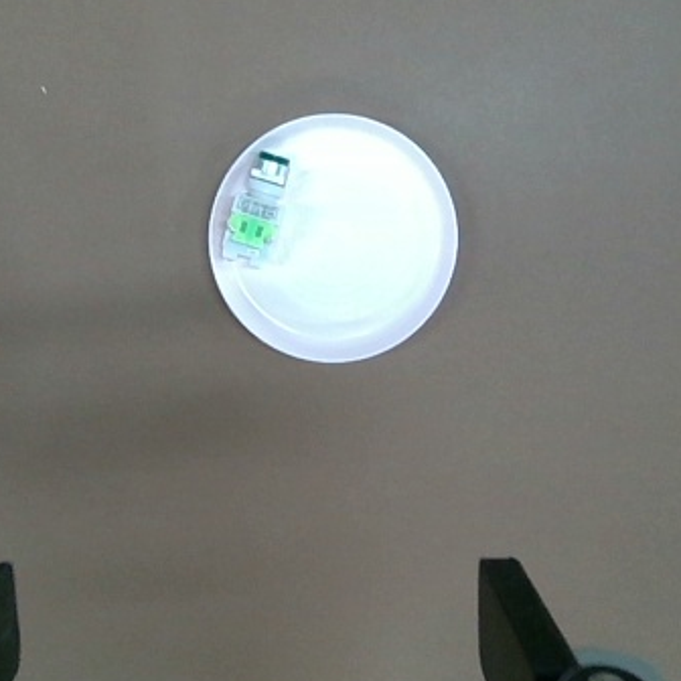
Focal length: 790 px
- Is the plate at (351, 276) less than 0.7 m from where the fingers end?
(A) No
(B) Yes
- (B)
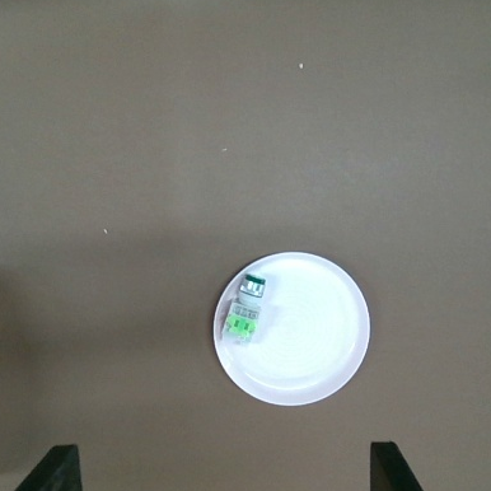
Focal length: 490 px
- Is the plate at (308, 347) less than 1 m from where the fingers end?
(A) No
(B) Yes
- (B)
